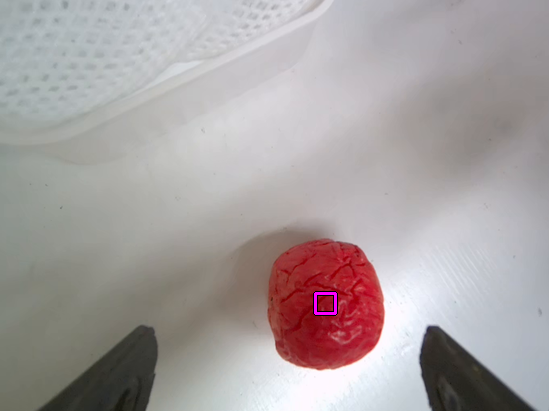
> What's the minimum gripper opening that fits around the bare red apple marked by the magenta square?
6.7 cm
